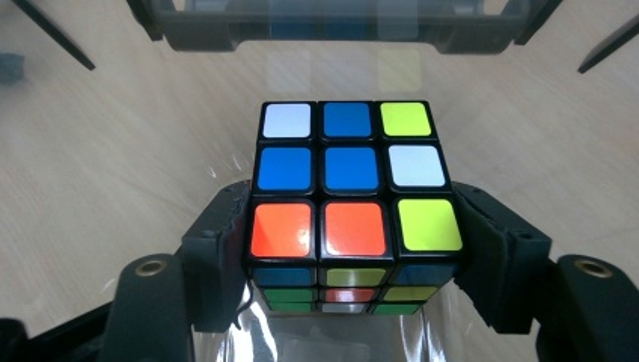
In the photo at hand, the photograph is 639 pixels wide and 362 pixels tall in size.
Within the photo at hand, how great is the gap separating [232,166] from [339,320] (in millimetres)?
101

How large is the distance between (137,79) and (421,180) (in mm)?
189

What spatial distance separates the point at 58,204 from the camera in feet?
0.59

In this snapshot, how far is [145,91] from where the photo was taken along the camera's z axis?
0.20m

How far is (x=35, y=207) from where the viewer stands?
179 millimetres

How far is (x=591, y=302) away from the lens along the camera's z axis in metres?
0.05

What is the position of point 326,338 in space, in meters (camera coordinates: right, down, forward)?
(0.004, 0.078, 0.161)

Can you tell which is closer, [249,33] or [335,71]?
[249,33]

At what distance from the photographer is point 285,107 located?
107mm

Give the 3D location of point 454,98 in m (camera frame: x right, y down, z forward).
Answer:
(0.084, -0.051, 0.202)

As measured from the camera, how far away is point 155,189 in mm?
183

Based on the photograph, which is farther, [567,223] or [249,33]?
[567,223]

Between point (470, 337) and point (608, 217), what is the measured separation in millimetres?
107

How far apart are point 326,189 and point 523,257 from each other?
4.7 cm

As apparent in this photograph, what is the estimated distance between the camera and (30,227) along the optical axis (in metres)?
0.18

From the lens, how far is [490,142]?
0.20 meters

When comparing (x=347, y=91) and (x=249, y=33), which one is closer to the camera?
(x=249, y=33)

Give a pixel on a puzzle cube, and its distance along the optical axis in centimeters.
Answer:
(354, 204), 8.7 centimeters
